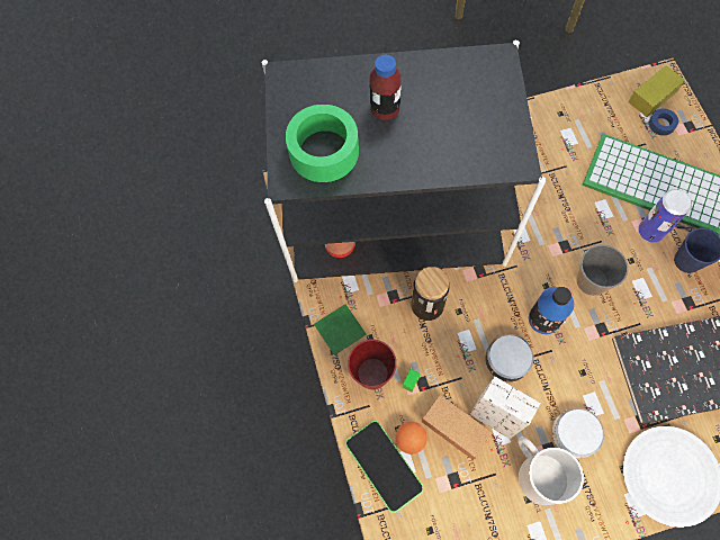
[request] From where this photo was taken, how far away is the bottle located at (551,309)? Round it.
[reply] 118 cm
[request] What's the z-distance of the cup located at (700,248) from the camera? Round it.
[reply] 131 cm
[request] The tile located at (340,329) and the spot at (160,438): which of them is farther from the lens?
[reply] the spot at (160,438)
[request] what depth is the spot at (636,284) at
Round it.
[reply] 132 cm
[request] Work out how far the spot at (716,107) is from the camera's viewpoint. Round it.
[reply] 217 cm
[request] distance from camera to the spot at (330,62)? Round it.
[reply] 111 cm
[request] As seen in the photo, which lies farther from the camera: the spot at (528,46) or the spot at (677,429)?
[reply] the spot at (528,46)
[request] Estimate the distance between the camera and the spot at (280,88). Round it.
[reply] 110 cm
